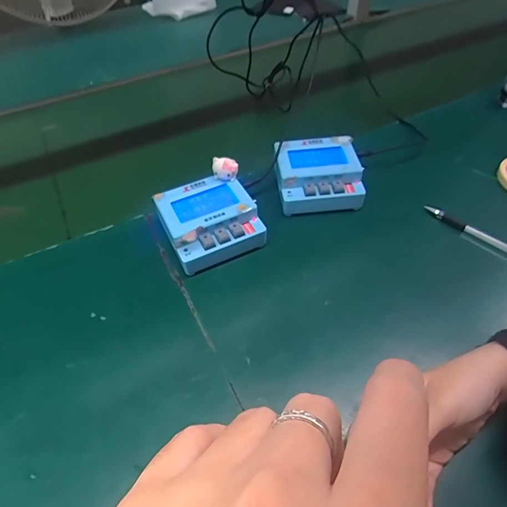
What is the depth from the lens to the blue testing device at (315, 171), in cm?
48.4
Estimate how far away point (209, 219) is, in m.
0.42
